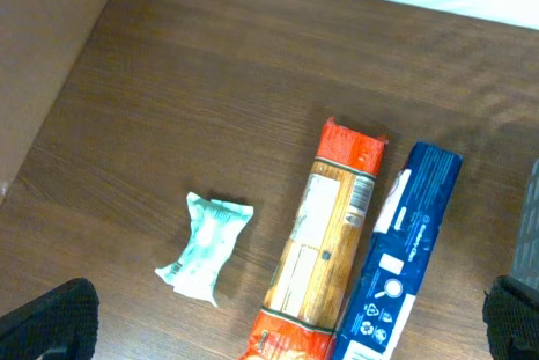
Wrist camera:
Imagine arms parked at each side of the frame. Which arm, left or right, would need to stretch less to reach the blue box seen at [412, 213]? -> right
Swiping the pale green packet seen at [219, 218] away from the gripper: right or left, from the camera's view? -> left
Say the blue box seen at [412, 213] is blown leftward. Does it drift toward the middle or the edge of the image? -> the middle
